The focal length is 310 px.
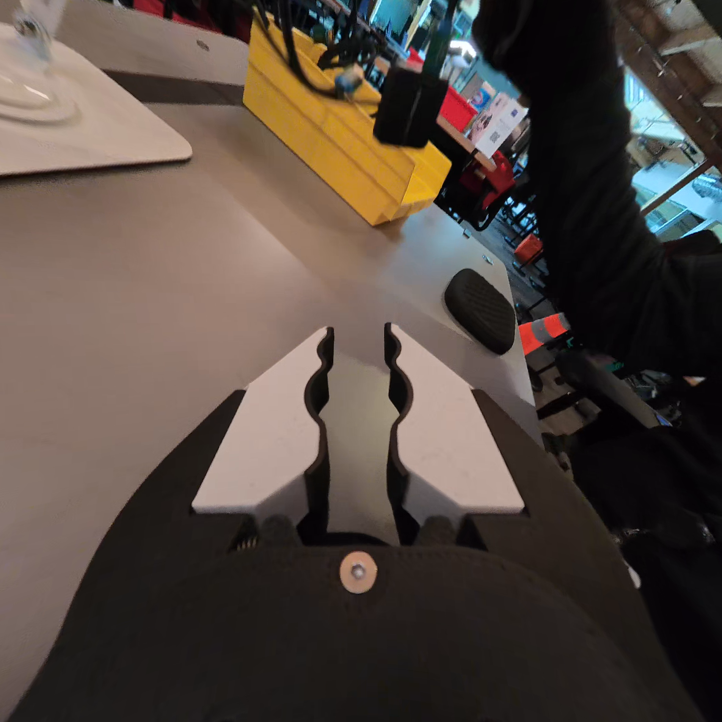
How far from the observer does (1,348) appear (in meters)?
0.140

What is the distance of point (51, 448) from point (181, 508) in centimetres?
11.9

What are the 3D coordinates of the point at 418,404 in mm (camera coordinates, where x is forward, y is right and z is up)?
(89, 17, -12)

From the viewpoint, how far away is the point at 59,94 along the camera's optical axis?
241mm

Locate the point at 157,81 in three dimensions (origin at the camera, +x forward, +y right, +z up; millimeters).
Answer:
(353, -236, 325)

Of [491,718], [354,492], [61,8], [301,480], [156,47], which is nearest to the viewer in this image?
[491,718]

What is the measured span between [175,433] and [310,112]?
1.458 ft

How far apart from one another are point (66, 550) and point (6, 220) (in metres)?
0.186

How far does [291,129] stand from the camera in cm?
43.2

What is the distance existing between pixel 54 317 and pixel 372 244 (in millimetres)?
341

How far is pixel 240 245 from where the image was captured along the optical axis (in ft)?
0.887

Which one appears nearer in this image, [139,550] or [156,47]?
[139,550]

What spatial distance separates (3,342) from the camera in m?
0.142

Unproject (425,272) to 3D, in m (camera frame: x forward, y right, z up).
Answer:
(0.466, 0.098, 0.136)

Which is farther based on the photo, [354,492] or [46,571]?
[354,492]

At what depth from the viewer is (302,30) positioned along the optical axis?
10.279ft

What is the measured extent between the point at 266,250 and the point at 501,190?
94.76 inches

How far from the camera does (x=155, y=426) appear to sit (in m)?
0.157

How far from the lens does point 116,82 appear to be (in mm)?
307

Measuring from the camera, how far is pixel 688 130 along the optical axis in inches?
192.21

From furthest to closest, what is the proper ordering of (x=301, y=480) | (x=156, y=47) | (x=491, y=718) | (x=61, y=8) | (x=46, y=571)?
(x=156, y=47) → (x=61, y=8) → (x=46, y=571) → (x=301, y=480) → (x=491, y=718)

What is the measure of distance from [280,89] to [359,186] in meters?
0.161

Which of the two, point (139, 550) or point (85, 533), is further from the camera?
point (85, 533)
